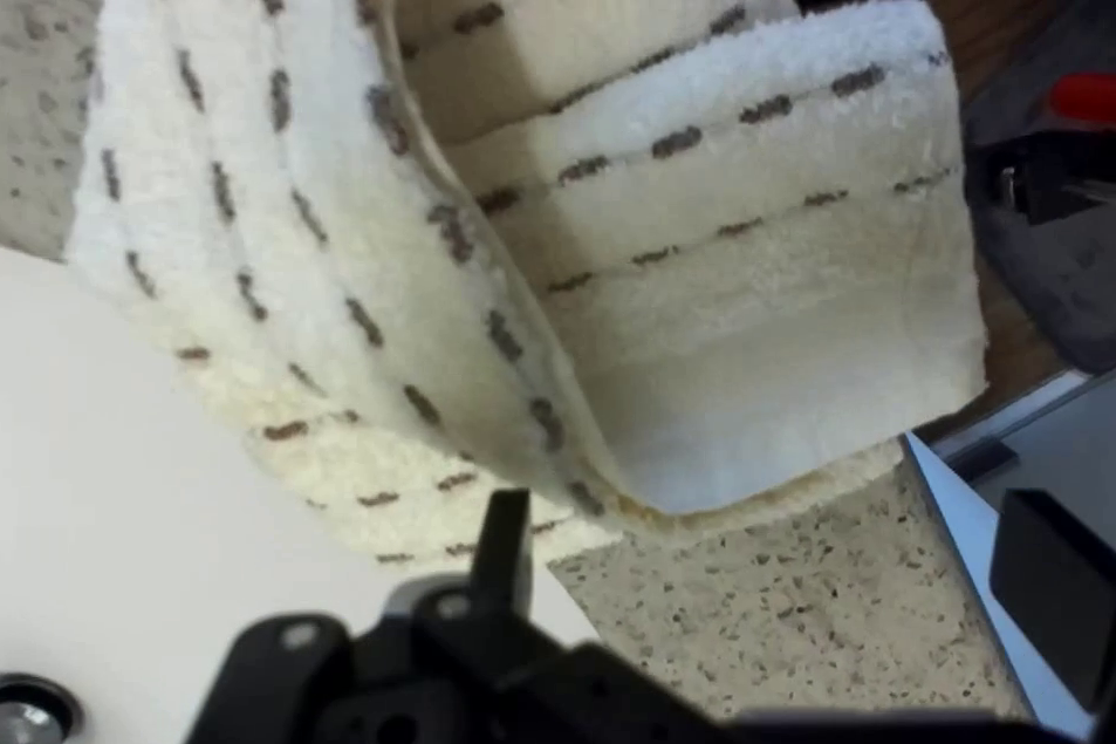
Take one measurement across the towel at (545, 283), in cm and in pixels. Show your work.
Real size ≈ 17.7 cm
Edges: (90, 283), (974, 283)
Apparent size = 974 - 90 = 884 px
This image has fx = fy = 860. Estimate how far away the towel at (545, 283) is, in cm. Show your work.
Distance from the camera = focal length * real size / apparent size = 860 * 17.7 / 884 = 17.2 cm
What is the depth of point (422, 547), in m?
0.208
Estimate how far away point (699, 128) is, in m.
0.164
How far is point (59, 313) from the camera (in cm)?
21.6
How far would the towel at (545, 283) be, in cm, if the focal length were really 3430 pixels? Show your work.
Distance from the camera = focal length * real size / apparent size = 3430 * 17.7 / 884 = 68.7 cm
